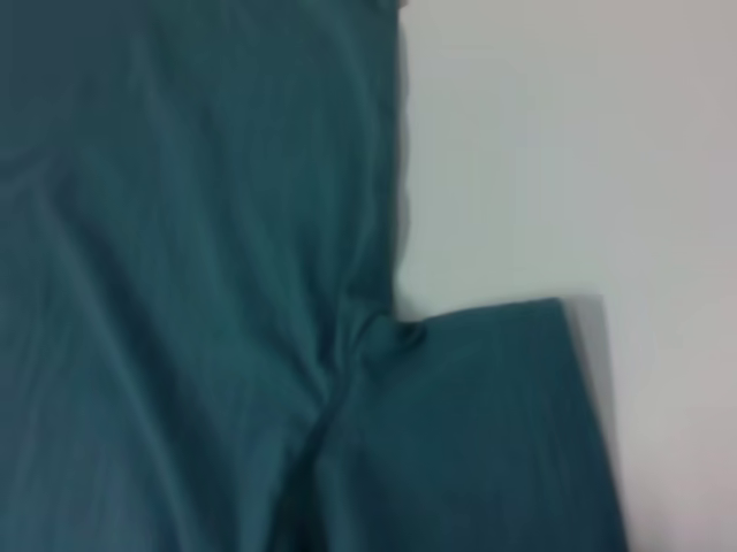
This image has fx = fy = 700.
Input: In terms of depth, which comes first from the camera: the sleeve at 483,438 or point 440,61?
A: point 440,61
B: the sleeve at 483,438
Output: B
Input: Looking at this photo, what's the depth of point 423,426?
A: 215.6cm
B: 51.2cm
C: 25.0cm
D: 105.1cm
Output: C
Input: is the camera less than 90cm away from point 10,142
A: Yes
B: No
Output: A
